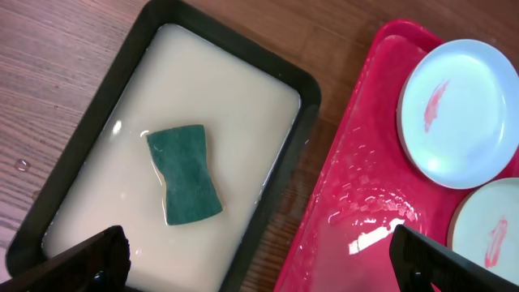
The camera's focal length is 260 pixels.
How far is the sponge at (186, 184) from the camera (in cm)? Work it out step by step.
Actual span ≈ 9.0 cm
Endpoints: (174, 128), (195, 221)
Apparent span = √((195 − 174)² + (221 − 128)²) = 95 px
Depth = focal length × actual span ÷ apparent span = 260 × 9.0 ÷ 95 = 24.6 cm
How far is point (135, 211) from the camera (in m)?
0.25
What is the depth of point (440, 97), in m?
0.34
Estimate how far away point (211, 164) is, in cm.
27.3
